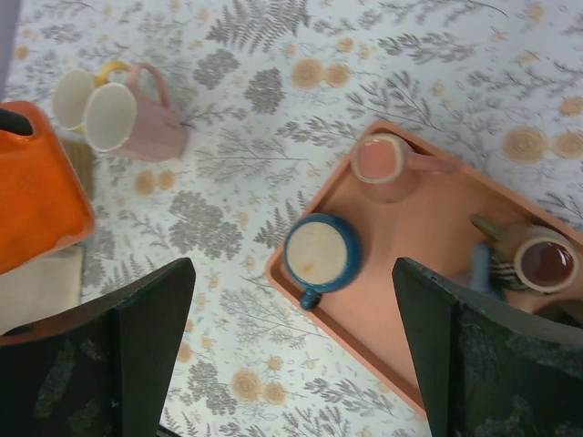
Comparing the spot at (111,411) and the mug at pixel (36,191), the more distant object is the mug at pixel (36,191).
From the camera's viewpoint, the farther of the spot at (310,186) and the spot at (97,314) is the spot at (310,186).
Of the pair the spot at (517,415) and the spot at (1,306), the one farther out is the spot at (1,306).
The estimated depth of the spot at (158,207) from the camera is fifty-three centimetres.
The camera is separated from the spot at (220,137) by forty-nine centimetres.
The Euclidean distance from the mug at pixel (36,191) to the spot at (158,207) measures thirty-six centimetres.
